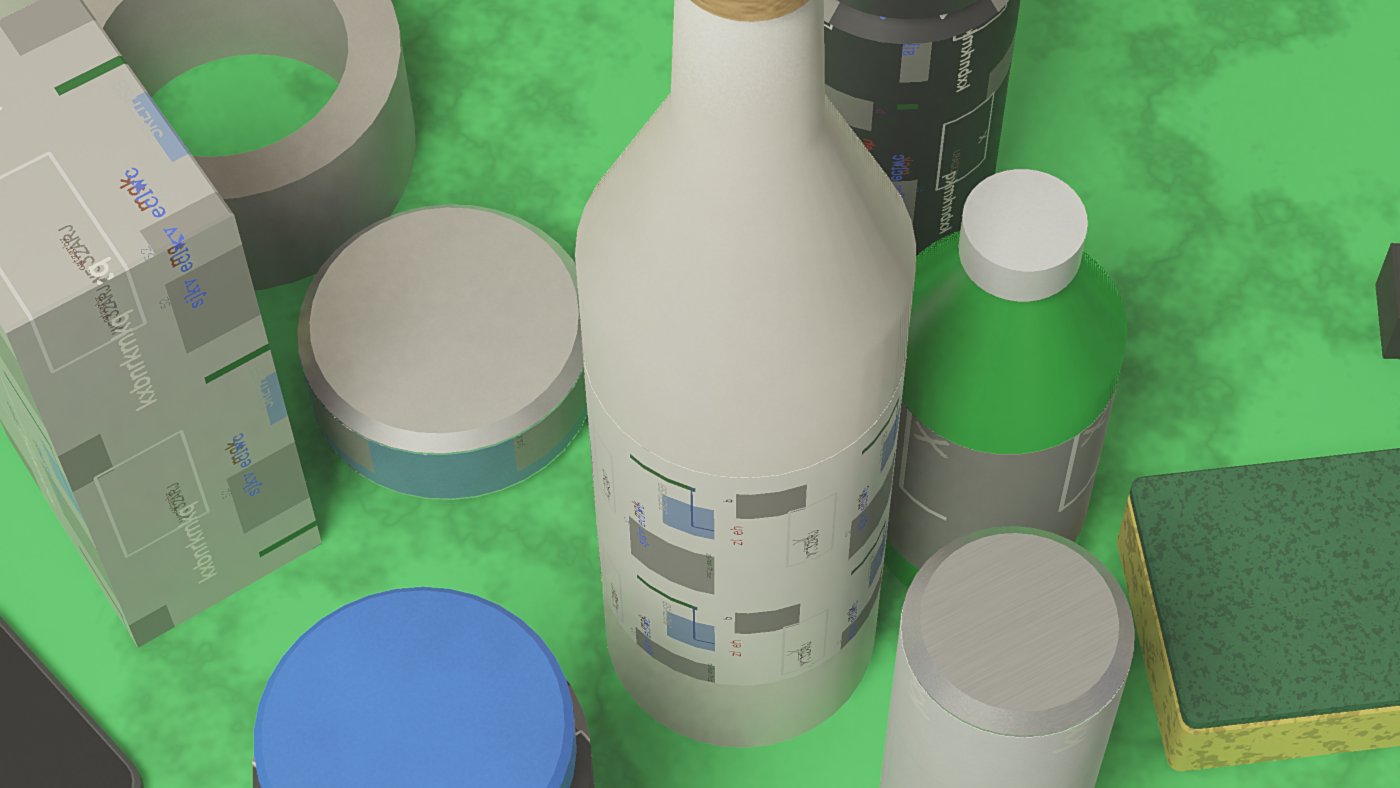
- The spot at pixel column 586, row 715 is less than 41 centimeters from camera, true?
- No.
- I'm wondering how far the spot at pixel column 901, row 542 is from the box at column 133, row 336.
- 22.4 centimeters.
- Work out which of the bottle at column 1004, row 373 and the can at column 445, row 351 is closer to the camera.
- The bottle.
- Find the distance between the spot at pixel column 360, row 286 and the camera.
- 77.9 centimeters.
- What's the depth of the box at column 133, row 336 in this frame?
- 64.7 centimeters.
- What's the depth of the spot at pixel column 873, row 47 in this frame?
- 70.6 centimeters.
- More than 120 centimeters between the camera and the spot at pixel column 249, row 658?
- No.
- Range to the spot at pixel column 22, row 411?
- 69.2 centimeters.
